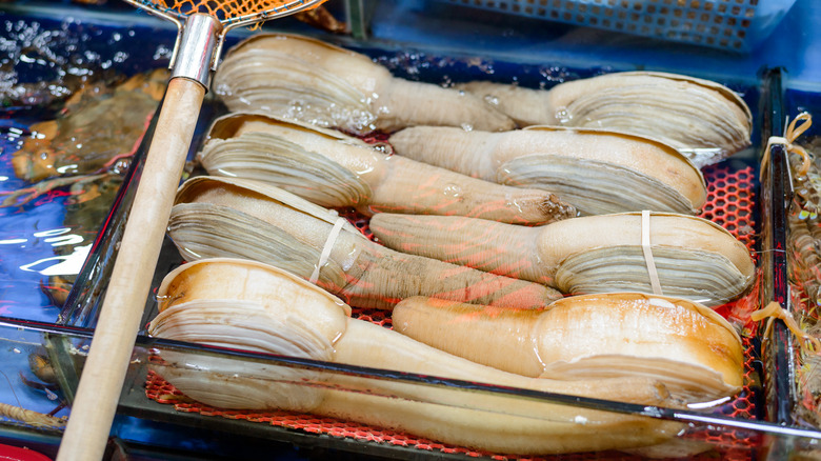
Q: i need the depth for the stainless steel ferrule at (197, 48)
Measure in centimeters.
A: 74.0 centimeters.
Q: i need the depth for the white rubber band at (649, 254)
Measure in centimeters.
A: 74.5 centimeters.
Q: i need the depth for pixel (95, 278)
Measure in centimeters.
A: 78.7 centimeters.
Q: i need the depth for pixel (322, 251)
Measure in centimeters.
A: 78.4 centimeters.
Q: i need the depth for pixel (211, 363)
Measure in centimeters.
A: 68.7 centimeters.
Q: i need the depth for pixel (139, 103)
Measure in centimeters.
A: 98.6 centimeters.
